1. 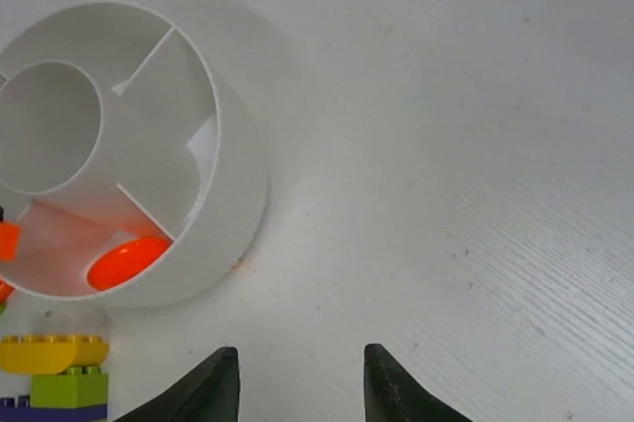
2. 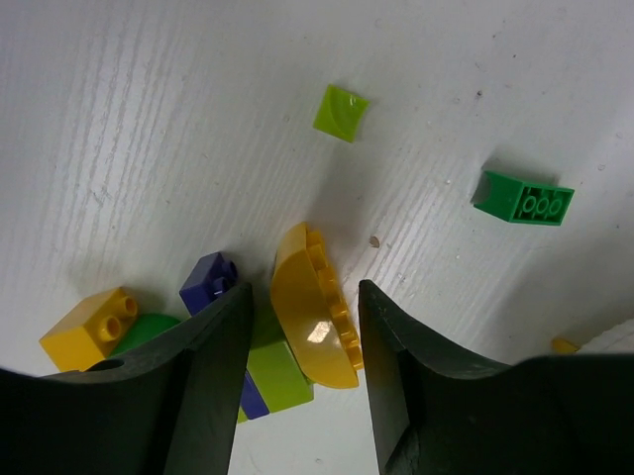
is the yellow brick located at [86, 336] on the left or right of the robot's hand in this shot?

left

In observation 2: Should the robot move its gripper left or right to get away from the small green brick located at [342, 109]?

left

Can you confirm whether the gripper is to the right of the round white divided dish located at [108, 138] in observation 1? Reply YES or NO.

YES

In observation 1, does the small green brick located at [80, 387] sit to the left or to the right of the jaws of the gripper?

left

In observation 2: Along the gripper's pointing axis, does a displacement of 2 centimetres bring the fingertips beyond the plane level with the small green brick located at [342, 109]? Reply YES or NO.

NO

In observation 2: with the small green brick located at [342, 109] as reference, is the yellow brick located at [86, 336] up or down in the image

down

